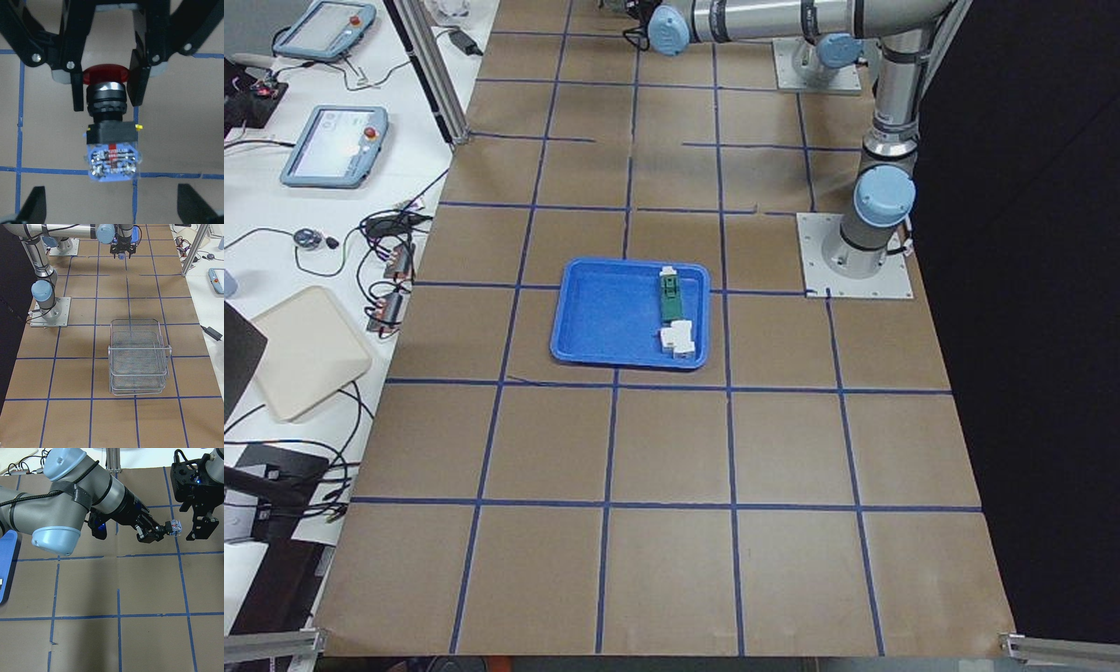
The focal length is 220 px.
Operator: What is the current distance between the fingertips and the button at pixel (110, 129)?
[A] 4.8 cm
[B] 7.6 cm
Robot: A
